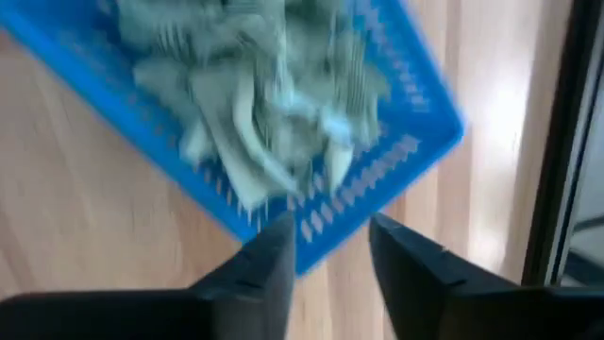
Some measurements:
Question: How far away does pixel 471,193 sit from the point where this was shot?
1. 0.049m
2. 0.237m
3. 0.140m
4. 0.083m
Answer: 2

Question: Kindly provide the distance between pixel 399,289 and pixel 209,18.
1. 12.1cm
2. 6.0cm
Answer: 1

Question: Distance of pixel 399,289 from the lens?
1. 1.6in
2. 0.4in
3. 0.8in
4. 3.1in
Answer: 4

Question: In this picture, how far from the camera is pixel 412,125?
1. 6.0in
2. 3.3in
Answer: 1

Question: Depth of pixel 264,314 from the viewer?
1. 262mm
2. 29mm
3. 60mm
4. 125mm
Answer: 3

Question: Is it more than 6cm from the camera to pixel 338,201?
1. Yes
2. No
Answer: 1

